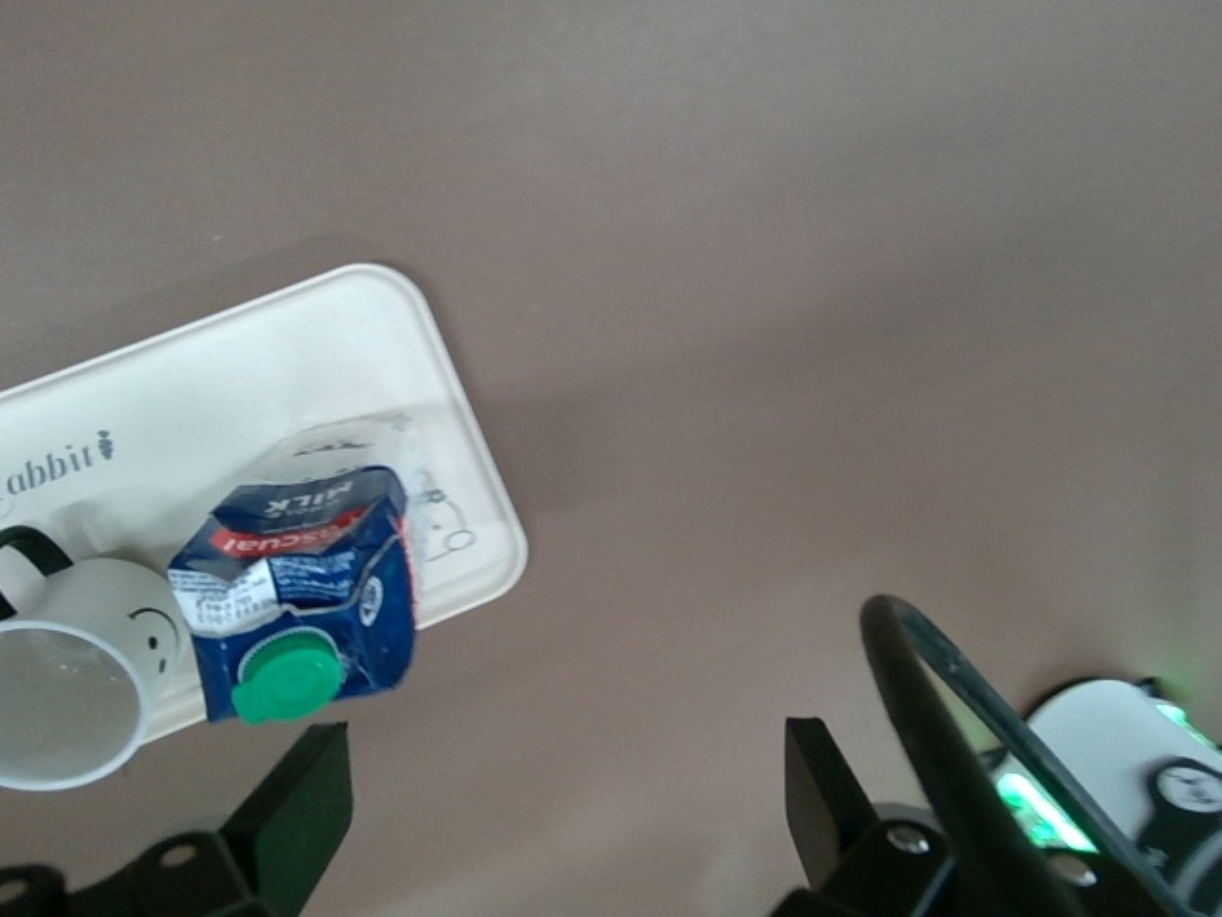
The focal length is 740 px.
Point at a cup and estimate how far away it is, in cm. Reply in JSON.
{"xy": [67, 698], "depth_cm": 39.9}
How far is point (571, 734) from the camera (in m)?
0.54
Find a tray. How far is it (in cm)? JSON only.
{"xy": [289, 383], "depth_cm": 41.7}
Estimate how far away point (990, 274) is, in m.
0.50
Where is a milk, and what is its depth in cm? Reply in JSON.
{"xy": [308, 583], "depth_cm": 25.5}
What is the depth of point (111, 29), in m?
0.36
